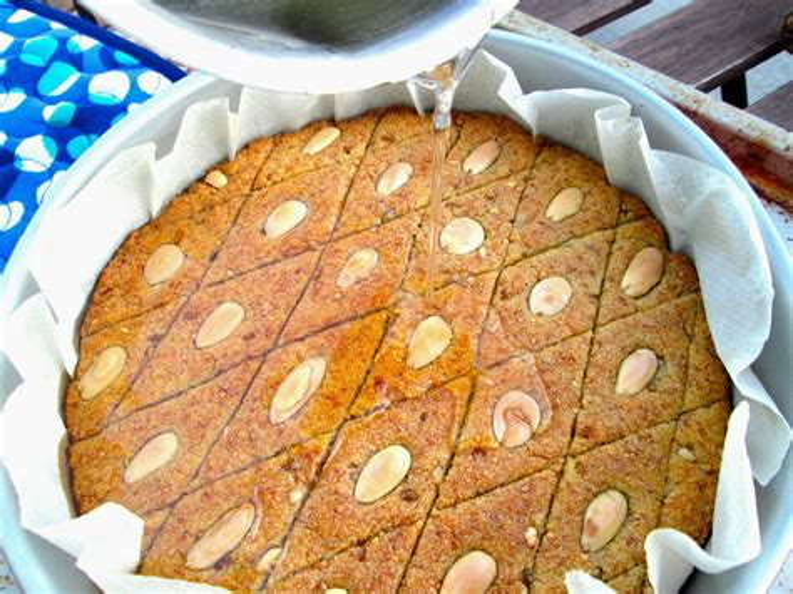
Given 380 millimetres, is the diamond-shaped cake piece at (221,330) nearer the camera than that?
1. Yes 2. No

2

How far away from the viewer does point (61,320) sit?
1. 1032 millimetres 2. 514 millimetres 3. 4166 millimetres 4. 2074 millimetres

2

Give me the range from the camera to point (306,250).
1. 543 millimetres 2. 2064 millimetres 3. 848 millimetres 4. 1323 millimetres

1

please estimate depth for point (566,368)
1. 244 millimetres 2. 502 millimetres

2

